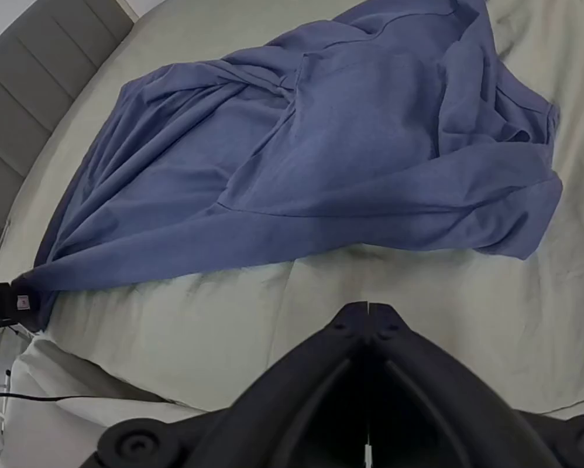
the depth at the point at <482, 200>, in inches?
I'd say 6.0 in.
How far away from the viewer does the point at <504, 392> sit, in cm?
About 13.1 cm from the camera.
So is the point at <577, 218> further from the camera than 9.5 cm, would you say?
Yes.
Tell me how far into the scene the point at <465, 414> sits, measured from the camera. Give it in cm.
Roughly 5.6 cm.
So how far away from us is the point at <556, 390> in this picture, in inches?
About 4.6 in from the camera.
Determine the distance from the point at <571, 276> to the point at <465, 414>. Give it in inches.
My estimate is 5.2 in.
